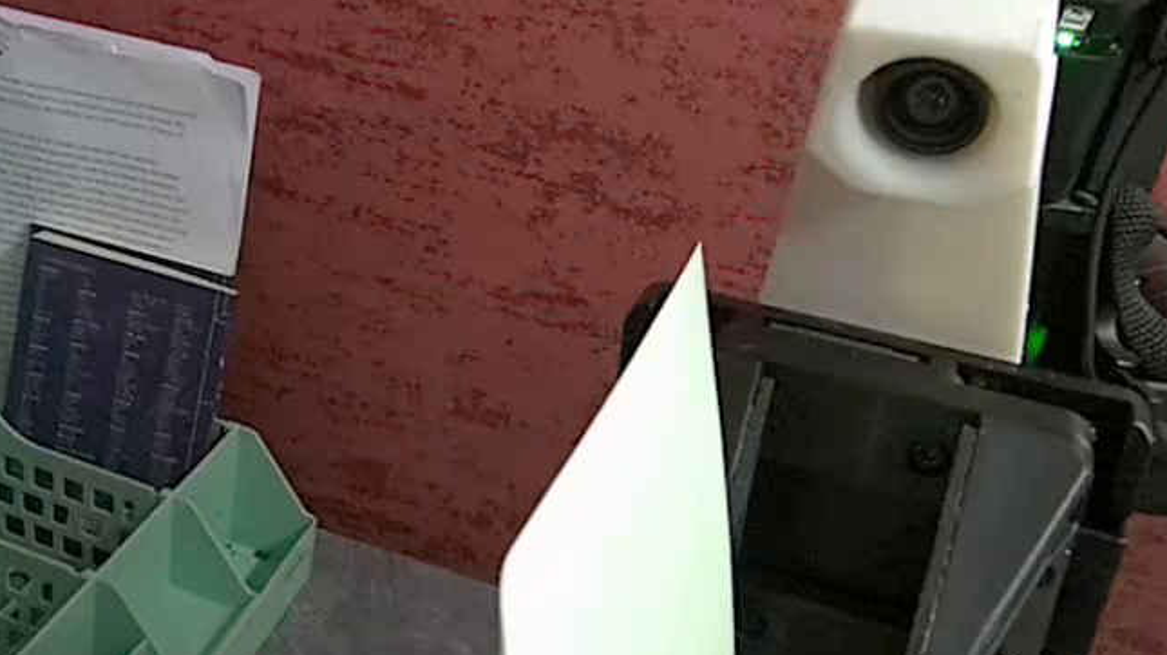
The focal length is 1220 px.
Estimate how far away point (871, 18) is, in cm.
19.2
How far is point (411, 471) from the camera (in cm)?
86.3
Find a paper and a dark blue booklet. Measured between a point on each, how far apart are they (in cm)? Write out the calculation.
Paper: pixel (617, 569), depth ≈ 11.7 cm
Dark blue booklet: pixel (123, 328), depth ≈ 74.1 cm
Difference in the image plane ≈ 24.3 cm
Depth difference = 74.1 − 11.7 = 62.4 cm
Distance = √(difference in the image plane² + depth difference²) = √(24.3² + 62.4²) = 67.0 cm
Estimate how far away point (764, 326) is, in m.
0.25
